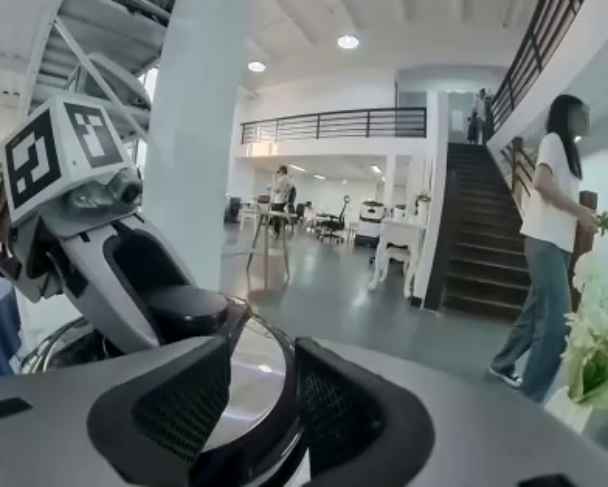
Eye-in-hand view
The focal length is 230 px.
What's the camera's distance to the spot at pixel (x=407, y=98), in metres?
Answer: Around 5.45 m.
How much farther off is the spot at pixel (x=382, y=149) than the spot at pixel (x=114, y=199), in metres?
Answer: Looks like 5.59 m.
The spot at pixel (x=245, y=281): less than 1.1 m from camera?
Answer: no
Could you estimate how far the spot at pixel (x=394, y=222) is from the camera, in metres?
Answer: The depth is 2.49 m.
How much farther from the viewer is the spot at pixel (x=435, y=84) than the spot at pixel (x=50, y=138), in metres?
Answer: The gap is 5.08 m.
